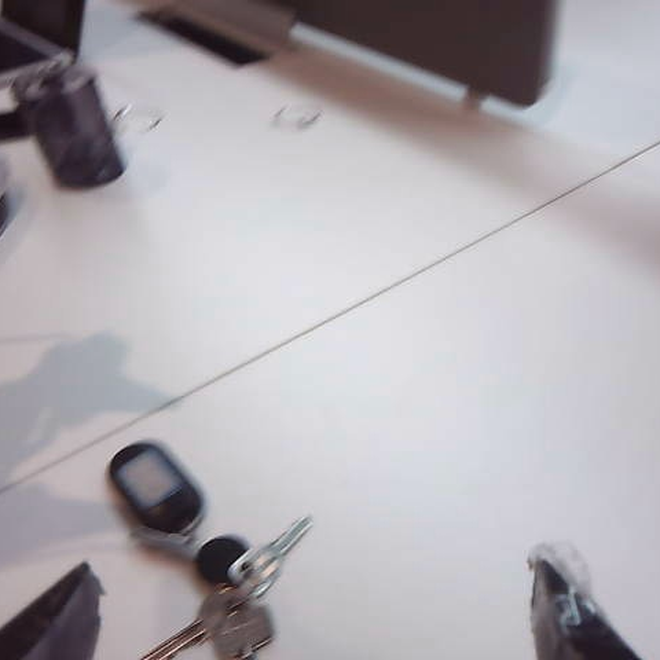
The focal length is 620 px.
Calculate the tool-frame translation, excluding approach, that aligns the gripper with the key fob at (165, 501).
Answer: Left by 108 millimeters, down by 174 millimeters.
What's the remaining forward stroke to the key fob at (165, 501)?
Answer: 174 millimeters.
